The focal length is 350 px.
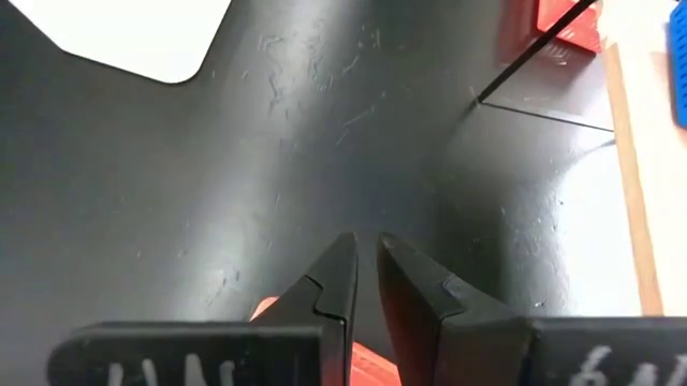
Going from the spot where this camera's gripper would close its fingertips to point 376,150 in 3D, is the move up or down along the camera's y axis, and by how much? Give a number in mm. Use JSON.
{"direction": "up", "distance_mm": 57}

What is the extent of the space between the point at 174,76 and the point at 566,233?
39.6cm

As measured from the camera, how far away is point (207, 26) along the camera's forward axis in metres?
0.33

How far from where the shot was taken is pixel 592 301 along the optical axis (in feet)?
1.06

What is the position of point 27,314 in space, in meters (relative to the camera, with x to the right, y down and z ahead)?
(-0.214, 0.084, 0.236)

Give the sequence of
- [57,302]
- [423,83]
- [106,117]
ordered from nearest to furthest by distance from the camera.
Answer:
[57,302] → [106,117] → [423,83]

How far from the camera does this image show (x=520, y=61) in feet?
1.01

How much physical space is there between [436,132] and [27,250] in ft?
1.14

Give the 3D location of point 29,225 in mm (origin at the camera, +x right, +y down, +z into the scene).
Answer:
(-227, 25, 252)

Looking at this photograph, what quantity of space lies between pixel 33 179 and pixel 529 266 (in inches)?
16.49

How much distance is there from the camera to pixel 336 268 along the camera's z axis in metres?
0.08

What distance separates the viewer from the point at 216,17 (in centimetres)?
33.3

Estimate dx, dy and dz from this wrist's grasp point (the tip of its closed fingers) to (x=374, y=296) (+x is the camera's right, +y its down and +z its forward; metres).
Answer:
(0.016, 0.067, 0.176)

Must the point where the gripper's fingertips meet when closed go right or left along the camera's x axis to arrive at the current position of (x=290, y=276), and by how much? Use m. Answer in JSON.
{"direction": "left", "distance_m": 0.051}

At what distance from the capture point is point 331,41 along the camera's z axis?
355 millimetres

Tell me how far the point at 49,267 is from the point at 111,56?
0.592ft

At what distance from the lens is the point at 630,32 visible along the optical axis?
226mm

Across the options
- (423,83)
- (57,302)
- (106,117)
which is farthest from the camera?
(423,83)

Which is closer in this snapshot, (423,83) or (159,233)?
(159,233)

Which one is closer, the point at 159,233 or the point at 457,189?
the point at 159,233

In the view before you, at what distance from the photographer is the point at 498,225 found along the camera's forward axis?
0.33 metres

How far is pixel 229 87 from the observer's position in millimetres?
317

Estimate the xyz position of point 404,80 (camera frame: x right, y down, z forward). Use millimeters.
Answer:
(64, -113, 357)

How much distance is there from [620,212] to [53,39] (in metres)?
0.56

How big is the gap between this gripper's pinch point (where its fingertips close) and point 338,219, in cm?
19.1

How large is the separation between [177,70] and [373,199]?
0.684ft
